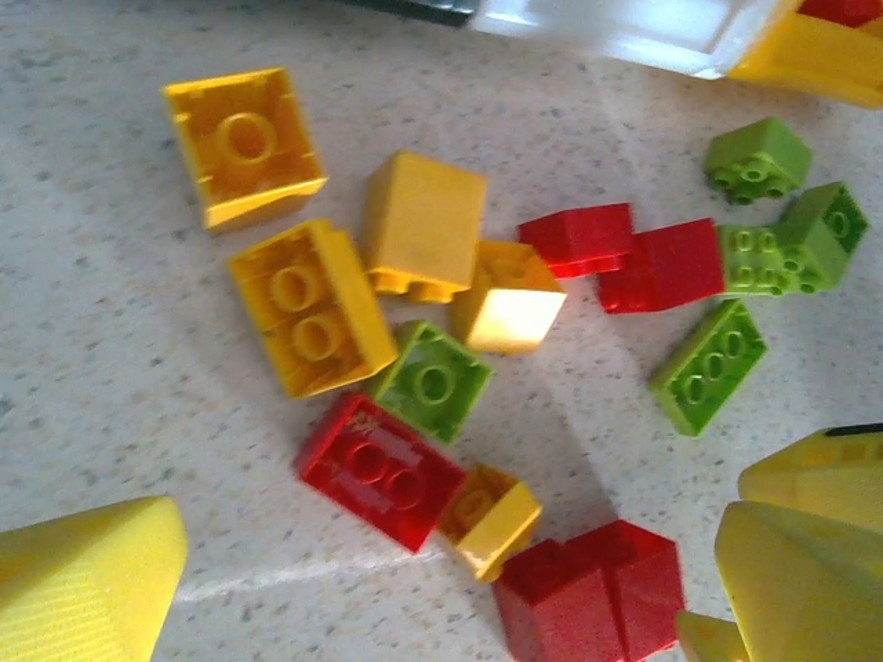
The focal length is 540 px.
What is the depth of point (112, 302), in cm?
16.1
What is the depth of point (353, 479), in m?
0.168
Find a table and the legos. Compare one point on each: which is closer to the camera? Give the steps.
Table: pixel (111, 386), depth: about 16.0 cm
Legos: pixel (432, 379), depth: about 18.2 cm
Depths: 16.0 < 18.2
Closer to the camera: table
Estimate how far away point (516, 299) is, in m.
0.185
